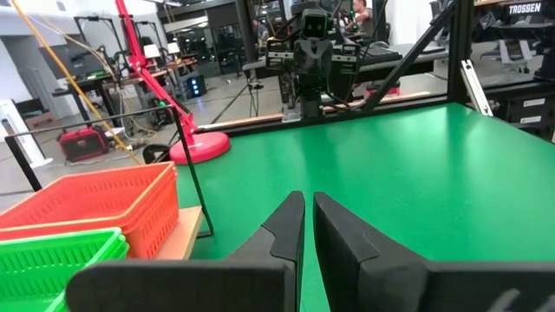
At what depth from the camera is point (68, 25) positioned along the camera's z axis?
13.094 ft

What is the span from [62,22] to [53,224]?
16.752 ft

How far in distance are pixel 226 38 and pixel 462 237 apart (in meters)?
4.771

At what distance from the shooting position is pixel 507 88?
0.672 metres

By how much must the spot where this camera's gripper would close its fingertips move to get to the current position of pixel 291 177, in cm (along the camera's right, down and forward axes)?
(1.1, 1.4, 38.9)

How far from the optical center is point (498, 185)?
14.45 inches

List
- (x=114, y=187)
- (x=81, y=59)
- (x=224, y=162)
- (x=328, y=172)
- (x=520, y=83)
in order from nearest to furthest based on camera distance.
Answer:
(x=114, y=187), (x=328, y=172), (x=224, y=162), (x=520, y=83), (x=81, y=59)

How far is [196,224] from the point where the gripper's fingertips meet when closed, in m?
0.261

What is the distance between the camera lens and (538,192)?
33.8 centimetres

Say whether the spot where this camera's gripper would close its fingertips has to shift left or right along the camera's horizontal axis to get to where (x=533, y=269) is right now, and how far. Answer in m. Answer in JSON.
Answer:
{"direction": "right", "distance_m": 0.021}

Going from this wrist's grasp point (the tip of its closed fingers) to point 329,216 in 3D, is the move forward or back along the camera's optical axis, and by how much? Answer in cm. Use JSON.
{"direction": "back", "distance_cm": 2.8}

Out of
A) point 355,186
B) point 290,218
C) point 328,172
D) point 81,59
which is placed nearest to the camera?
point 290,218

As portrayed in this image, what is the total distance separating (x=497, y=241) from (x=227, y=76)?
4.753 m

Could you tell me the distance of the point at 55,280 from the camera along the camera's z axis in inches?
9.09

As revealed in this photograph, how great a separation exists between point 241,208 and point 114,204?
0.564ft

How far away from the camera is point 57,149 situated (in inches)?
151.85

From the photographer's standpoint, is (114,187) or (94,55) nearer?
(114,187)

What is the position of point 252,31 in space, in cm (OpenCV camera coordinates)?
(-10.4, -48.8, 107.6)

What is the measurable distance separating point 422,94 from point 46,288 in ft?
2.857

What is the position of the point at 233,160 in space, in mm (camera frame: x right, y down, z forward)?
(-101, 5, 618)

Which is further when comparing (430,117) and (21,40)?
(21,40)

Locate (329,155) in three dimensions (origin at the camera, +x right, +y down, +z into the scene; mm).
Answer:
(98, -6, 549)

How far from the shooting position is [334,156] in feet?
1.792

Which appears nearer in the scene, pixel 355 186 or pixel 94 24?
pixel 355 186

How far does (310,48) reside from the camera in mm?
517

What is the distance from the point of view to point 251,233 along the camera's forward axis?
0.371m

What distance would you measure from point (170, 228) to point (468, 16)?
29.37 inches
